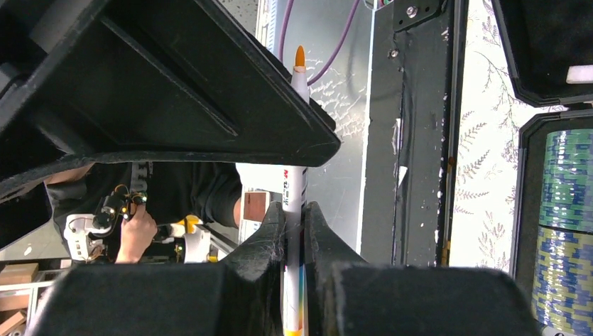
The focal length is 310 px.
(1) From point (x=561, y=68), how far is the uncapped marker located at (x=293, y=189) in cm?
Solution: Approximately 23.4 cm.
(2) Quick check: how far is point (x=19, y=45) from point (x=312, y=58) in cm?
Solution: Around 55.7 cm, point to point.
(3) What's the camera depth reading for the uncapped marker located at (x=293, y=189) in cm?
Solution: I'd estimate 12.2 cm.
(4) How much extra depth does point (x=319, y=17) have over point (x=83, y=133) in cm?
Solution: That's about 49.7 cm.
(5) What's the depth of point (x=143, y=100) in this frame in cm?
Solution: Its depth is about 9.7 cm.
